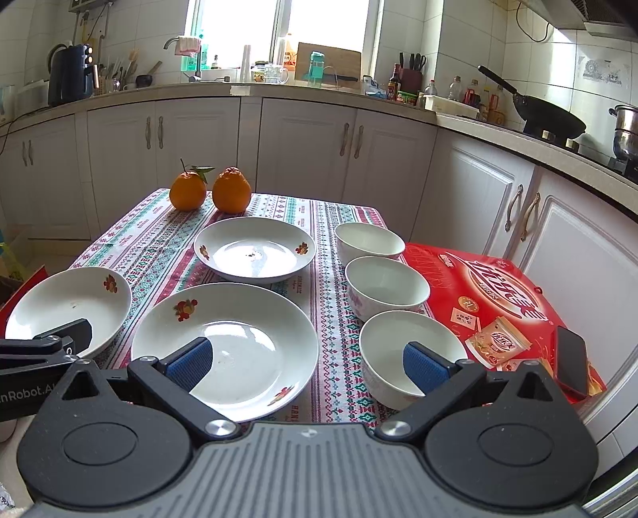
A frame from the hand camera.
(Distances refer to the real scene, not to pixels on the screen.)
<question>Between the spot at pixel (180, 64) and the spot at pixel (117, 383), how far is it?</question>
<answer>181.2 centimeters</answer>
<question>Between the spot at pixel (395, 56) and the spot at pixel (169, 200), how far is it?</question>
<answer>153.2 centimeters</answer>
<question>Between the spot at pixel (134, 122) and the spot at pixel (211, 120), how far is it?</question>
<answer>35.7 centimeters</answer>
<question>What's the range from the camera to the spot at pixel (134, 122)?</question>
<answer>100.0 centimeters</answer>
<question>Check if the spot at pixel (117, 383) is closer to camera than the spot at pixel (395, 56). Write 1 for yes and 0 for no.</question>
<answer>1</answer>
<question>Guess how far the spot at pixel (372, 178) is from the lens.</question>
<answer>125.0 centimeters</answer>
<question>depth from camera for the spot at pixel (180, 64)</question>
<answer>125.0 centimeters</answer>
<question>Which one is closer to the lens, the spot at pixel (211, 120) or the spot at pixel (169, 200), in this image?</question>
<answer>the spot at pixel (169, 200)</answer>
